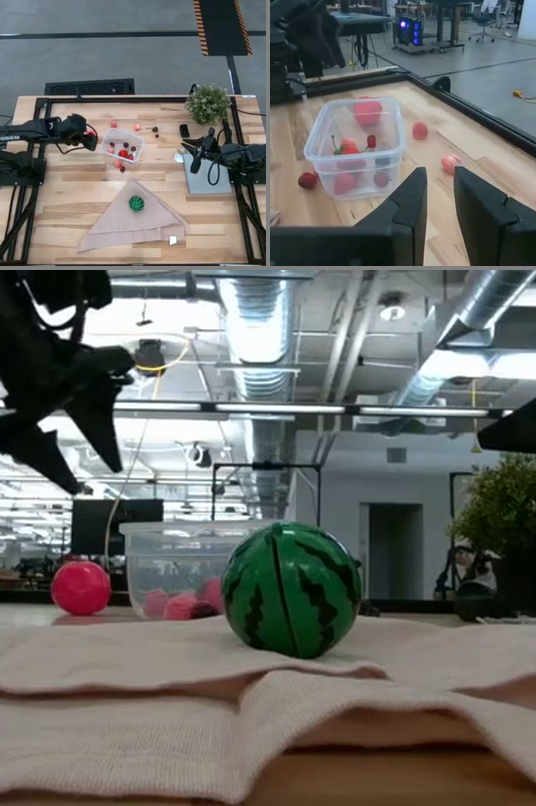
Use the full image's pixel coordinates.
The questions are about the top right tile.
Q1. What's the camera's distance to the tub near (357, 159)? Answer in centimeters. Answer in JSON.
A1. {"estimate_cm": 27.4}

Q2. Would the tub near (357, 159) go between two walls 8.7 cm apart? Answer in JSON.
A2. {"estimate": false}

